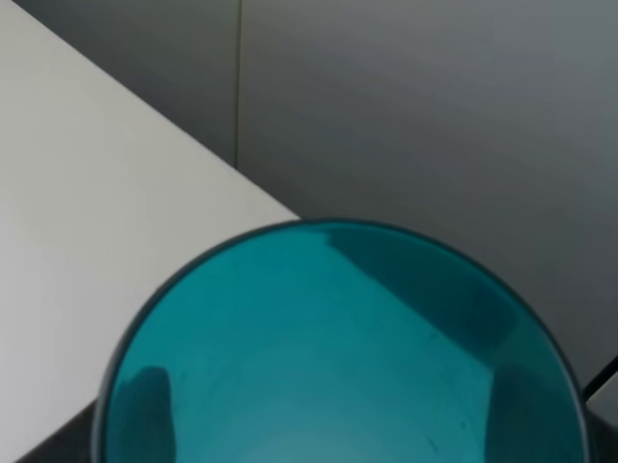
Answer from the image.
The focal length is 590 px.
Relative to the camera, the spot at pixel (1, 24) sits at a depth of 40 cm.
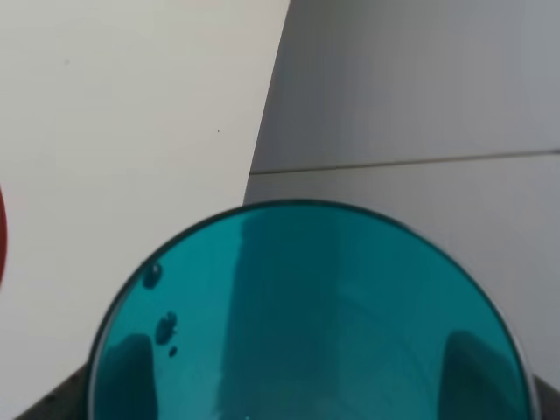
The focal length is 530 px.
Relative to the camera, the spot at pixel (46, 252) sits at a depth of 25 cm.
